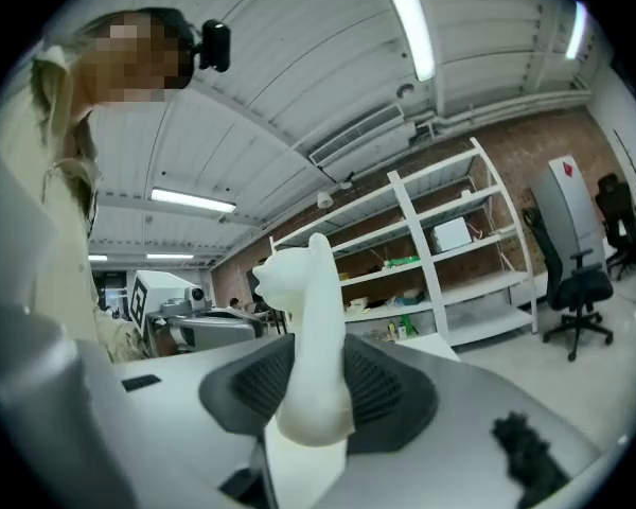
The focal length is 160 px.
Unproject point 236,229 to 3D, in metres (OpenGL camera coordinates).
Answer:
(-1.747, 0.536, -3.226)

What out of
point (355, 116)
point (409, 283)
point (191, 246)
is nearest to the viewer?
point (355, 116)

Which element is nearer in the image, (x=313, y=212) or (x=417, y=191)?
(x=417, y=191)

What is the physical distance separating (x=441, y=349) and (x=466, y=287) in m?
1.378

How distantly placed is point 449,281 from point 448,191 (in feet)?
3.526

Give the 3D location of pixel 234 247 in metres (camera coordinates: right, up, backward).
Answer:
(-2.075, 0.172, -3.744)

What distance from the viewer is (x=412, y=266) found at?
131.1 cm

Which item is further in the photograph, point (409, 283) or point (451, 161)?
point (409, 283)

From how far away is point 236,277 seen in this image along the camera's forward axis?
368.6 cm

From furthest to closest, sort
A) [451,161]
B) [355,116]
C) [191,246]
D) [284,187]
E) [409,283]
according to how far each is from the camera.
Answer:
[191,246]
[284,187]
[409,283]
[355,116]
[451,161]

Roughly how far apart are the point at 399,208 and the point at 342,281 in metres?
1.169

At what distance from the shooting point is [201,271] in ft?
14.200

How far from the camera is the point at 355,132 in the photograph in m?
1.482

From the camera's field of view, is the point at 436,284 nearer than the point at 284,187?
Yes

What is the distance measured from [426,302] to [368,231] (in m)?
1.146

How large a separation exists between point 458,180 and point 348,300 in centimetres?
212.9

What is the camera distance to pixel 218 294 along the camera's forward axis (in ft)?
13.937

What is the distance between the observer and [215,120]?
1.089 m

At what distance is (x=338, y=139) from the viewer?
155.0cm

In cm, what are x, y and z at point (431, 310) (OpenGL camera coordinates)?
(137.2, -67.4, -162.4)

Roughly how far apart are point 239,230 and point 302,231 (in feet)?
6.751

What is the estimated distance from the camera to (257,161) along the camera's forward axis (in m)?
1.783

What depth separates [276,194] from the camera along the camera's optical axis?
252.2cm
